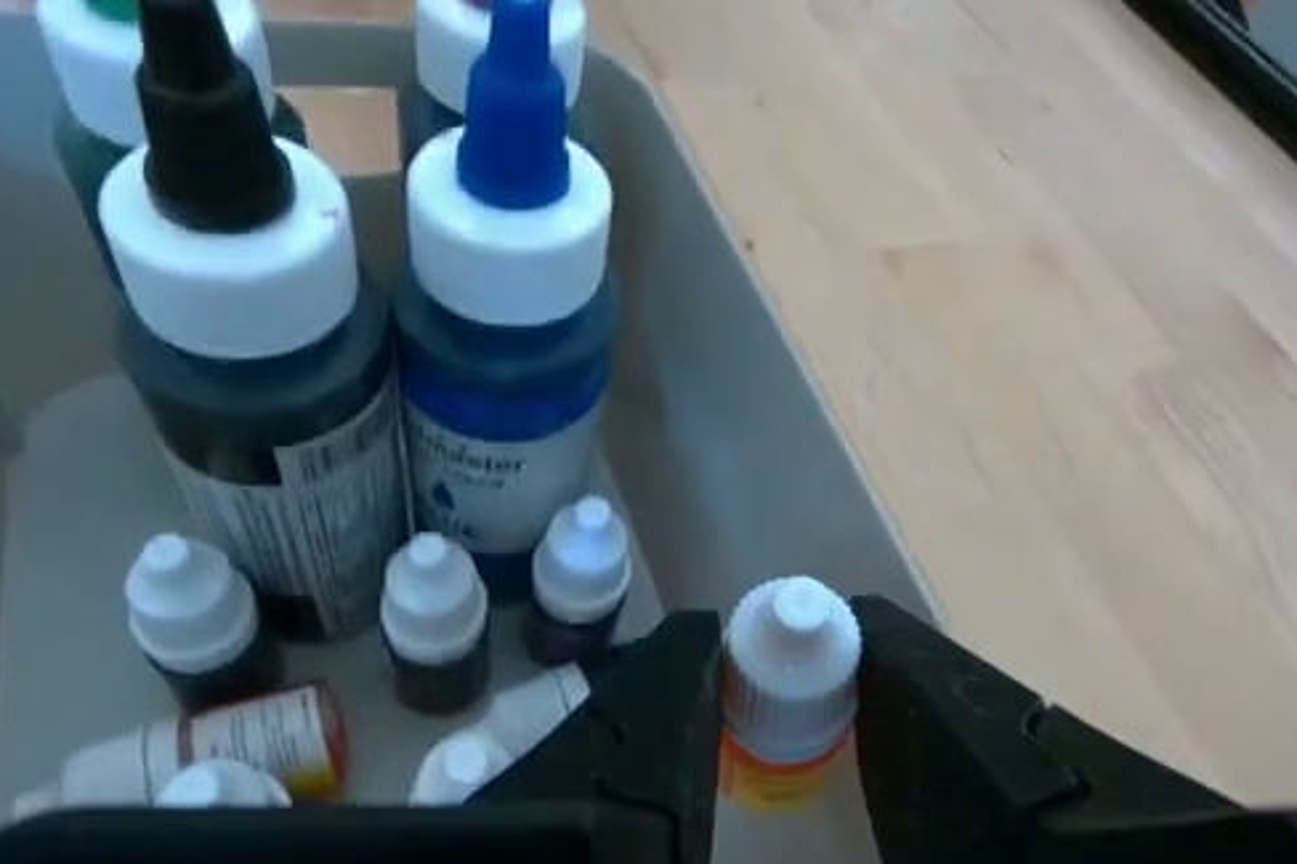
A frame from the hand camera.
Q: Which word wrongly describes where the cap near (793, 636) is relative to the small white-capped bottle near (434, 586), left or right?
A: left
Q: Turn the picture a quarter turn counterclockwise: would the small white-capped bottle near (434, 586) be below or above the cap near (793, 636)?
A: below
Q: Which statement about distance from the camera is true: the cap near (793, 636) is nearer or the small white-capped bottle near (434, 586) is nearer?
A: the cap is nearer
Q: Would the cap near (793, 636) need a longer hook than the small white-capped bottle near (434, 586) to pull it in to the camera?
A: no
